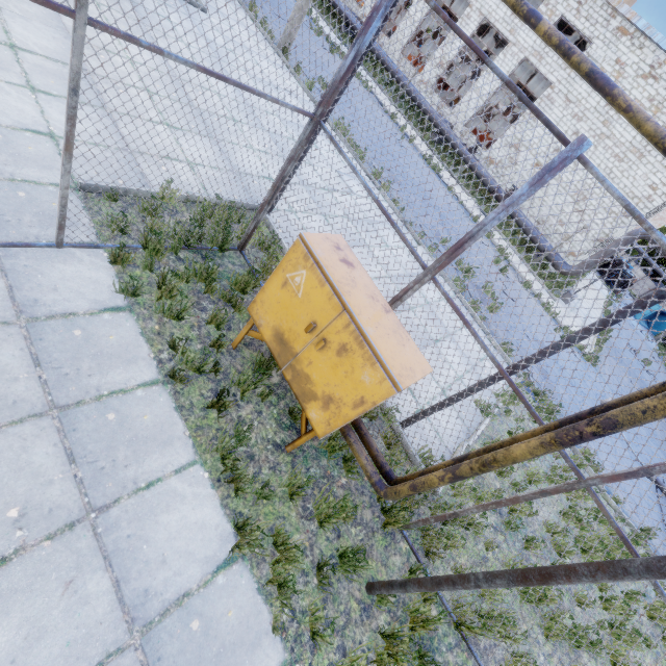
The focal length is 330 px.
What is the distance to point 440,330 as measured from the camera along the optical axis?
8539mm

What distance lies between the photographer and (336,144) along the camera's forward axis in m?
4.06

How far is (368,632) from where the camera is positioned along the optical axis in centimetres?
361

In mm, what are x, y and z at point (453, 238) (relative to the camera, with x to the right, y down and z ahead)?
(4954, -3882, 13727)

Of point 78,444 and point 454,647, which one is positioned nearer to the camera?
point 78,444

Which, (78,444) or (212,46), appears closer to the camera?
(78,444)

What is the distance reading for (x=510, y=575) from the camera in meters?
2.69

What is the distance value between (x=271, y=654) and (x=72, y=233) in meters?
5.02

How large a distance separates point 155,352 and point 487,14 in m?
33.2

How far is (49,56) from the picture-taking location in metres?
5.52

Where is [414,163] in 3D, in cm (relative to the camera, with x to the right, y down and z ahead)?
(416, -862, 1697)

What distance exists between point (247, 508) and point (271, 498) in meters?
0.30

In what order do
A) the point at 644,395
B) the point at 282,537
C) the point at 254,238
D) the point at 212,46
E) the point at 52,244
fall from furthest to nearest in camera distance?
the point at 212,46 > the point at 254,238 > the point at 52,244 > the point at 282,537 > the point at 644,395

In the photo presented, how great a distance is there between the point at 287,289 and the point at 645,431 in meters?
19.4

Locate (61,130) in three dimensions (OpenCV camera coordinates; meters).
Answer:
(-3.96, -2.95, 4.86)

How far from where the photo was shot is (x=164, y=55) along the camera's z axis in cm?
280

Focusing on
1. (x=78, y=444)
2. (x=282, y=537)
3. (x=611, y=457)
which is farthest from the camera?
(x=611, y=457)

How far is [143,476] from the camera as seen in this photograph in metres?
3.18

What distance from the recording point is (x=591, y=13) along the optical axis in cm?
2045

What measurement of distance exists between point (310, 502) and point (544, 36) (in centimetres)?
570

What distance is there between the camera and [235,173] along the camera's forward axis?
22.7 feet

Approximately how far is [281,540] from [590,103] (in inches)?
1172

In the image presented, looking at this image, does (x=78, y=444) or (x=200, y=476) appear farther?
(x=200, y=476)
